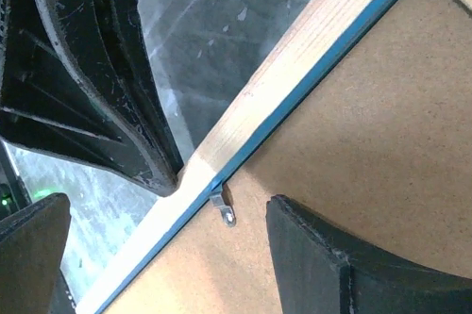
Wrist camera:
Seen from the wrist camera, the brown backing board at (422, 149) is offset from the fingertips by 7.2 centimeters to the right.
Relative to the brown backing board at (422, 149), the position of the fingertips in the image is lower.
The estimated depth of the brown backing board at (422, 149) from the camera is 11.3 centimeters.
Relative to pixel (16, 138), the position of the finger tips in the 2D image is lower.
